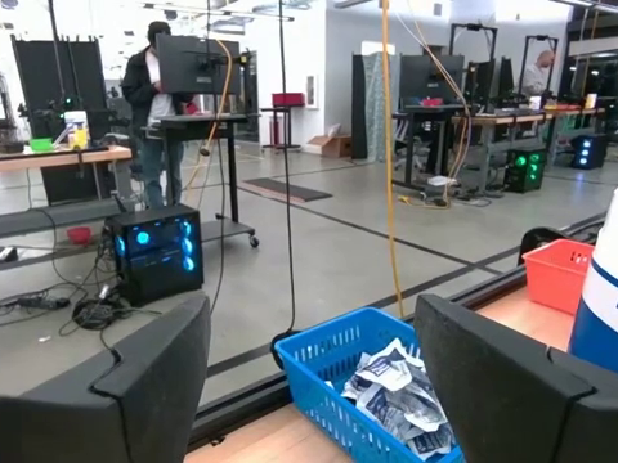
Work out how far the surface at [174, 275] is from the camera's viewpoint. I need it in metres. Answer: 1.96 m
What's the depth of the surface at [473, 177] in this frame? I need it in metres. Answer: 3.62 m
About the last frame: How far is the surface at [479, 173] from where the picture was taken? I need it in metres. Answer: 3.53 m
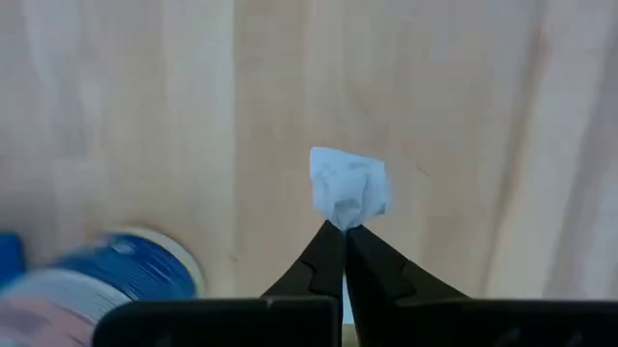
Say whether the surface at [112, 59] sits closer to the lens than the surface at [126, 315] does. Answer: no
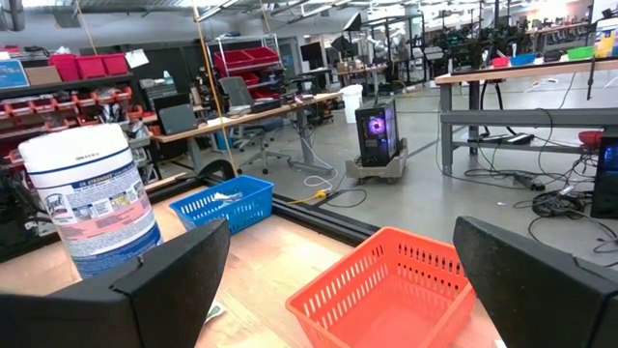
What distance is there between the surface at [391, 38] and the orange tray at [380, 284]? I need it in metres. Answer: 4.58 m
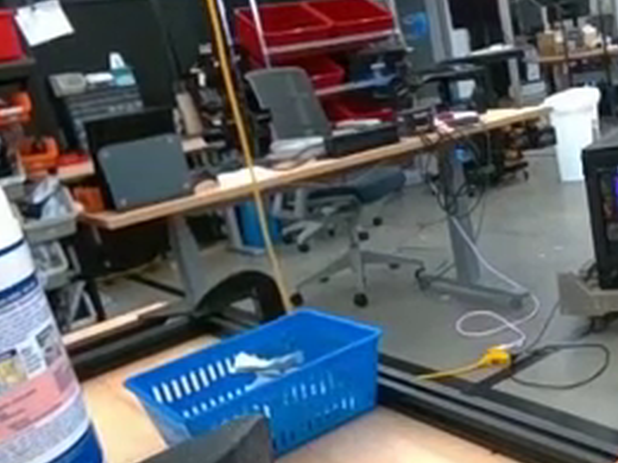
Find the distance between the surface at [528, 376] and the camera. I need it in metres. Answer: 2.21 m
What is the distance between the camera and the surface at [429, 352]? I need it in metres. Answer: 2.59 m
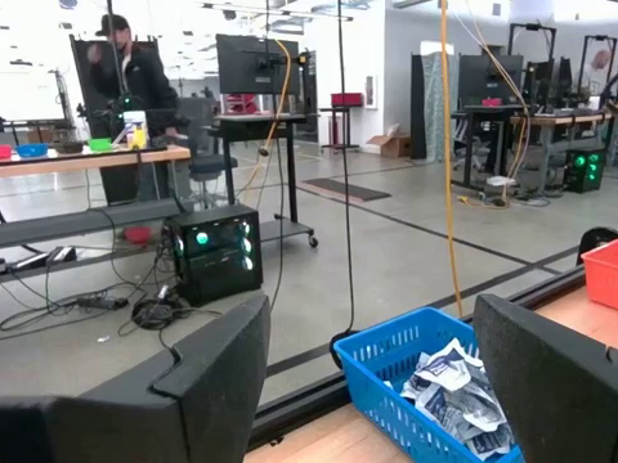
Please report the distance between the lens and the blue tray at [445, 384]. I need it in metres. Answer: 0.29 m
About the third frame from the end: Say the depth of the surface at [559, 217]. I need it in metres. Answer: 1.71 m
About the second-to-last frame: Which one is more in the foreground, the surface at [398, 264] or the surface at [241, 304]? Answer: the surface at [241, 304]
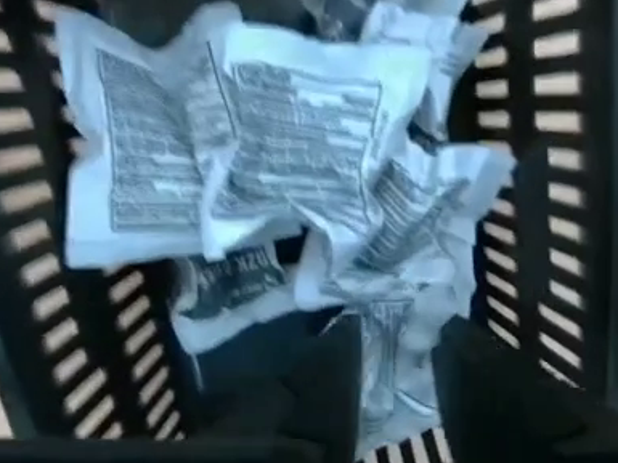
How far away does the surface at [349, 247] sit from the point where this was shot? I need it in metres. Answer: 0.11 m
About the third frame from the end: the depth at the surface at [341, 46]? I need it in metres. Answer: 3.86 m
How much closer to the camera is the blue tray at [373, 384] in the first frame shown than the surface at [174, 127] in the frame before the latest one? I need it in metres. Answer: 2.10 m
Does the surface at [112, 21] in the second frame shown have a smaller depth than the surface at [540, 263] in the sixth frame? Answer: no
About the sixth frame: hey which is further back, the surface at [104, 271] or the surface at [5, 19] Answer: the surface at [104, 271]
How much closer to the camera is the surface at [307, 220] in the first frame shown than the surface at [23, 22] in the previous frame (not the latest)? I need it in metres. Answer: 0.51 m
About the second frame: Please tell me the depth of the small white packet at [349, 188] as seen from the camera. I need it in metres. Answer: 0.10 m
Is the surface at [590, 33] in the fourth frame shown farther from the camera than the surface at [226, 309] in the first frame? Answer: yes
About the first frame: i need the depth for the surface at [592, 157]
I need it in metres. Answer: 4.34 m
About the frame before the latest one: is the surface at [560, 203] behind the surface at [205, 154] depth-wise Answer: yes
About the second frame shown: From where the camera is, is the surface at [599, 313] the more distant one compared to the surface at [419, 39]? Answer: no
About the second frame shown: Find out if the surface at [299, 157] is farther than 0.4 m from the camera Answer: no
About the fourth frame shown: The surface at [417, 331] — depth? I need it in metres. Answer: 2.82 m
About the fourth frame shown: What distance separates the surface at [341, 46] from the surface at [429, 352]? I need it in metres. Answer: 1.83 m
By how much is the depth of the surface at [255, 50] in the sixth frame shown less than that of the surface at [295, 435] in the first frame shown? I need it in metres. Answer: 0.19 m
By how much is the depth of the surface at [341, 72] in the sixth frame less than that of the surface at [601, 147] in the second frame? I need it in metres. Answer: 0.09 m
